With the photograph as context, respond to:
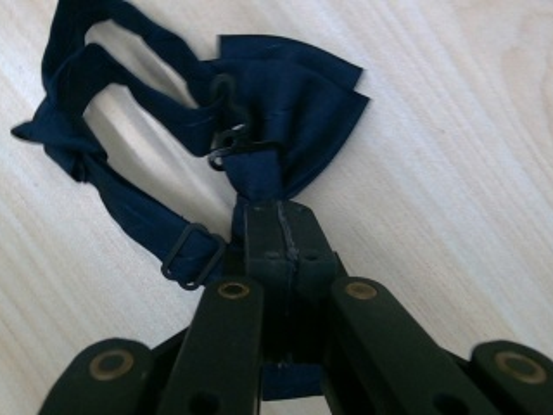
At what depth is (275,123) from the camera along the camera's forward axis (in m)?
0.10

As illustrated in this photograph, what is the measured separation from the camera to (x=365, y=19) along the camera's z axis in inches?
5.03

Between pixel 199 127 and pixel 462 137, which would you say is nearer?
pixel 199 127

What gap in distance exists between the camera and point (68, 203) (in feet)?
0.41

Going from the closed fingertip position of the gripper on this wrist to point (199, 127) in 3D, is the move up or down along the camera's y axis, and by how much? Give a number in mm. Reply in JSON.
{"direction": "up", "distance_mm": 29}

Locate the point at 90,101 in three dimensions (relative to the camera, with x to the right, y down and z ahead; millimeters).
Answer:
(-61, -35, 117)

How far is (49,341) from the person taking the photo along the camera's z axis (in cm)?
12.6

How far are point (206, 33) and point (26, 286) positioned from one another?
10.8 cm

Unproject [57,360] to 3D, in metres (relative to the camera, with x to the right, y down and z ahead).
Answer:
(-0.078, 0.055, 0.127)

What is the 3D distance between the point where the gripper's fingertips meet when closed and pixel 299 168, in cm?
2.0

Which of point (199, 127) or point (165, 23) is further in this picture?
point (165, 23)

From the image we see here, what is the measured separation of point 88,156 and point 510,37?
140mm

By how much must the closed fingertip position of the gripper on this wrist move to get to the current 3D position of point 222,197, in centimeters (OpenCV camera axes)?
(-1.7, -1.0, 1.4)

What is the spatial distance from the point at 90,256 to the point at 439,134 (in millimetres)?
126

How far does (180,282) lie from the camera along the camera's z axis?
0.10 m

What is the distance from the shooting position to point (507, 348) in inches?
2.39

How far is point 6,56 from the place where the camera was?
0.12 meters

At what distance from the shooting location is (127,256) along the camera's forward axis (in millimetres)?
127

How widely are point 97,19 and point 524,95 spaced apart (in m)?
0.14

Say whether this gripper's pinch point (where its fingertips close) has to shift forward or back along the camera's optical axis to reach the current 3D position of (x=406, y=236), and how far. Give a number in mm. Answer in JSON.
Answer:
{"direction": "forward", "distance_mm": 19}

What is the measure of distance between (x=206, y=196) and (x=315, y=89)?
0.05 metres

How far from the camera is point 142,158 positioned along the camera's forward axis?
4.95 inches

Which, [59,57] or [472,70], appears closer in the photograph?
[59,57]

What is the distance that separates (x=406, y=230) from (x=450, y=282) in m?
0.02

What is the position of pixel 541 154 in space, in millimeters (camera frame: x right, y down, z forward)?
(88, -18, 133)
